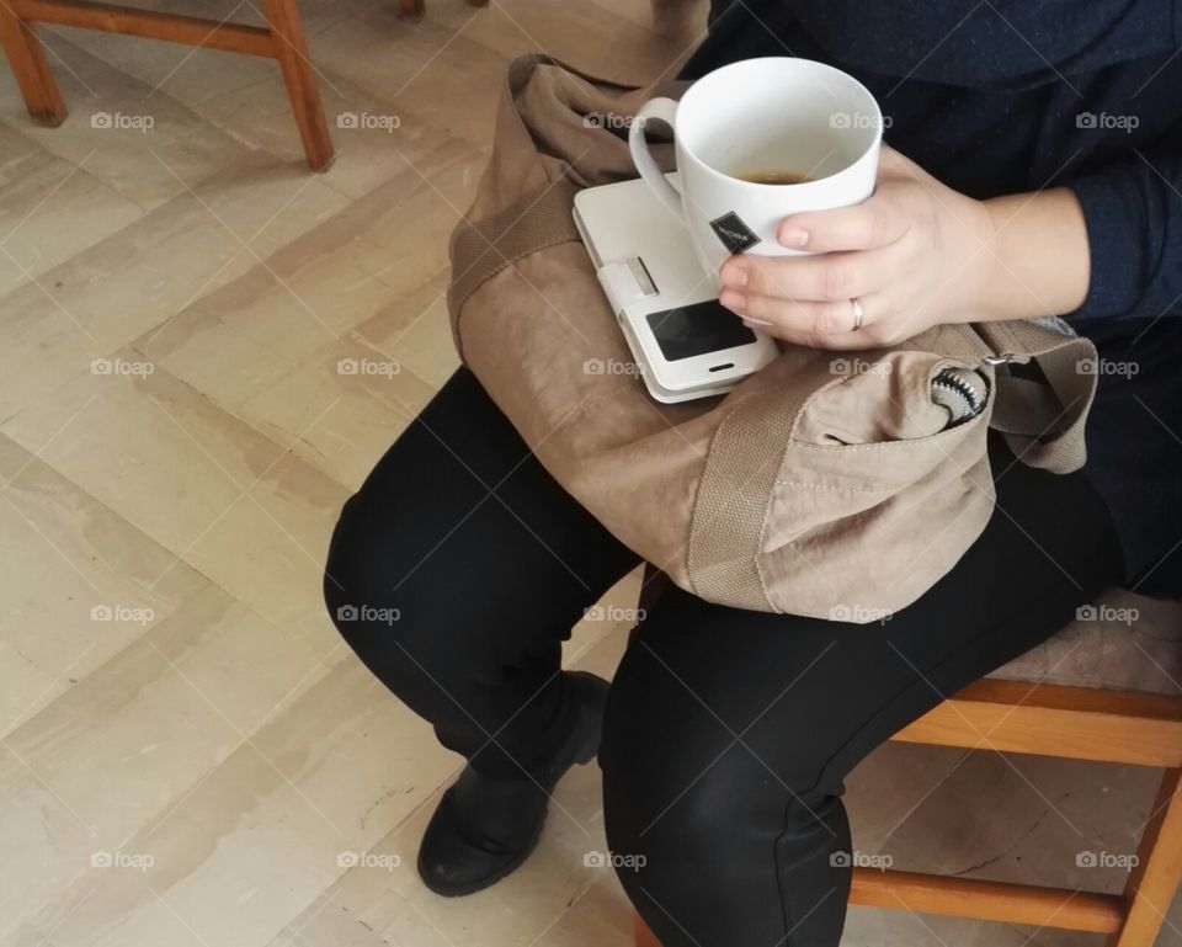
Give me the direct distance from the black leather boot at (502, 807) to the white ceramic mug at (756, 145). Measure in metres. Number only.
0.548
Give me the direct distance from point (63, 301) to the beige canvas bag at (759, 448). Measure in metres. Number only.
1.054
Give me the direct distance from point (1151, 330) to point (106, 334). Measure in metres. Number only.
1.049
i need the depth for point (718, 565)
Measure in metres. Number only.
1.007
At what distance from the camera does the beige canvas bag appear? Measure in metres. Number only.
0.985
